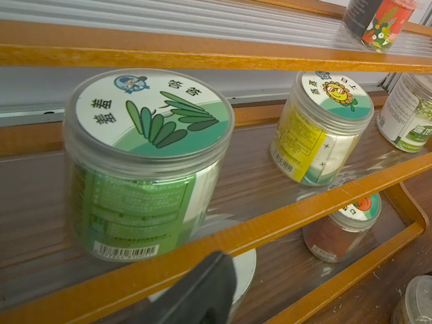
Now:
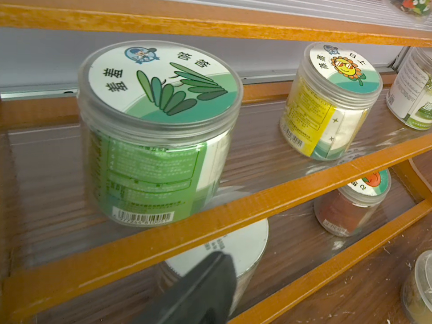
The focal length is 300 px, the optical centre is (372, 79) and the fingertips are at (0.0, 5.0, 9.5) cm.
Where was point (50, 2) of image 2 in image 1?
[42, 40]
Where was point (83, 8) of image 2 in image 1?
[76, 45]
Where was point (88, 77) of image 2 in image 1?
[76, 109]
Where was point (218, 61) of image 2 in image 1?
[210, 88]
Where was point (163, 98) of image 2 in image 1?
[152, 129]
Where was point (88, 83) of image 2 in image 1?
[75, 115]
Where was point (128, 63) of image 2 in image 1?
[118, 92]
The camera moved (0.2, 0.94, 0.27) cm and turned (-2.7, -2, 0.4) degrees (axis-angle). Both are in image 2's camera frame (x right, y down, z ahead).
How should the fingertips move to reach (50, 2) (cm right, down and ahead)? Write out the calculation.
Same point in image 1: (42, 40)
Lens distortion: small
Corrected for the turn = (42, 40) rotated by (2.7, 2, -0.4) degrees = (62, 29)
Disparity in y = 29 - 2 = 27 px
Pixels from centre = 29 - 79 = -50 px
Depth = (focal length * move down - pixels from centre * move ahead) / disparity = (300 * 0.94 - (-50) * 0.27) / 27 = (282 - (-13.5)) / 27 = 295.5 / 27 = 10.9 cm
Right of the camera: about -11.8 cm
Down from the camera: about -2.7 cm
From the fingertips = (right, down, depth) - fingertips = (-11.8, -2.7, 10.9) - (0.0, 5.0, 9.5) = (-11.8, -7.7, 1.4) cm
Between the fingers? no
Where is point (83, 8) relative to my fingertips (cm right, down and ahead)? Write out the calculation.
Same point in image 1: (76, 45)
Lens distortion: small
Corrected for the turn = (76, 45) rotated by (2.7, 2, -0.4) degrees = (94, 34)
Disparity in y = 34 - 8 = 26 px
Pixels from centre = 34 - 79 = -45 px
Depth = (focal length * move down - pixels from centre * move ahead) / disparity = (300 * 0.94 - (-45) * 0.27) / 26 = (282 - (-12.15)) / 26 = 294.15 / 26 = 11.3 cm
Right of the camera = (x - centre x) * depth / focal length = (83 - 372) * 11.3 / 300 = -10.9 cm
Down from the camera = (y - centre y) * depth / focal length = (8 - 79) * 11.3 / 300 = -2.7 cm
From the fingertips = (right, down, depth) - fingertips = (-10.9, -2.7, 11.3) - (0.0, 5.0, 9.5) = (-10.9, -7.7, 1.8) cm
Between the fingers? no
